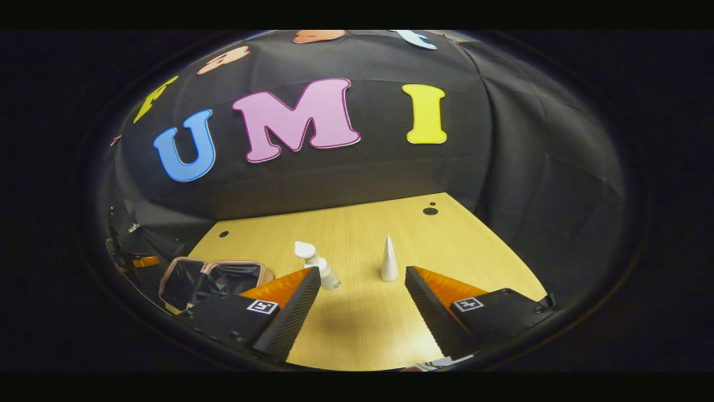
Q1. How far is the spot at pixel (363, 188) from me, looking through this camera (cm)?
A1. 63.4

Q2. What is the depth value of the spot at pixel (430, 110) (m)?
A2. 0.419

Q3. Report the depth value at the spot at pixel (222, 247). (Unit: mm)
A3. 512

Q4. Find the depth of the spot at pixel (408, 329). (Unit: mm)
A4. 250

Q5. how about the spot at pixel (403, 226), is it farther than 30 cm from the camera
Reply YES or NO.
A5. YES

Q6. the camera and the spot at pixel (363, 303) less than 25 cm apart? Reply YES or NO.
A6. NO

